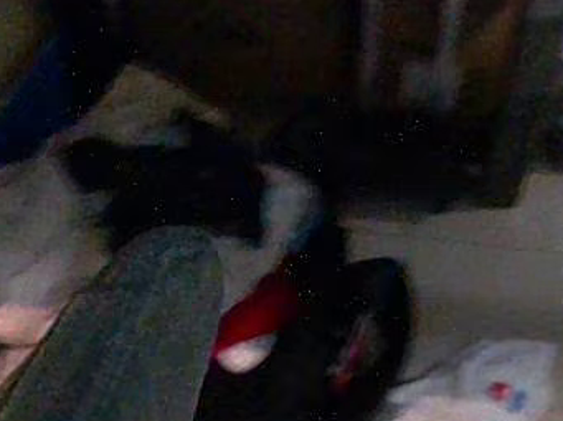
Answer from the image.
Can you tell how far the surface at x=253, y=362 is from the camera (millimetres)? 719 mm
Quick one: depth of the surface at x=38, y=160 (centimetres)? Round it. 83 cm
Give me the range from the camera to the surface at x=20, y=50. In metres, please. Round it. 0.99 m
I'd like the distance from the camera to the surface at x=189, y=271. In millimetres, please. 87 mm
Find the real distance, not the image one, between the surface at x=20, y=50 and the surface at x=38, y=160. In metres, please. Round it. 0.24 m
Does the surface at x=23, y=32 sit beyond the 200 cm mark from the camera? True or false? false
